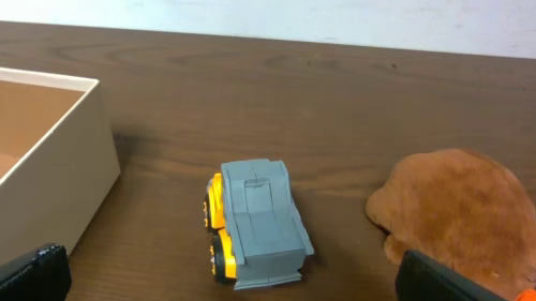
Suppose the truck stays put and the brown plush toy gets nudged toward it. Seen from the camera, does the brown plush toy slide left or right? left
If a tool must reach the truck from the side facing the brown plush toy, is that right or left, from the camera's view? right
